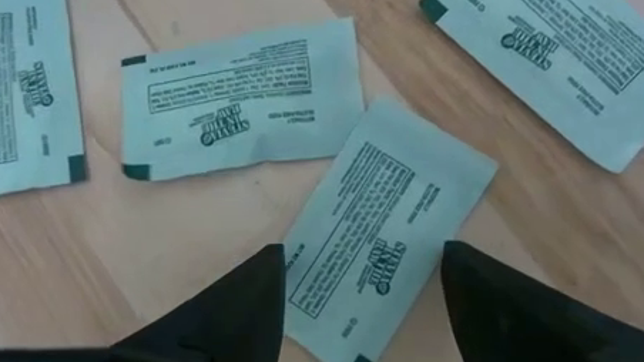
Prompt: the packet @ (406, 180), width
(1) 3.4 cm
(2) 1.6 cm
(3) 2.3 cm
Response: (1) 3.4 cm

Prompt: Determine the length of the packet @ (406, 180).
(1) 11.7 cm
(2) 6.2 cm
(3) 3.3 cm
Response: (2) 6.2 cm

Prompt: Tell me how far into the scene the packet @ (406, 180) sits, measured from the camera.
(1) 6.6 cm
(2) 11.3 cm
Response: (2) 11.3 cm

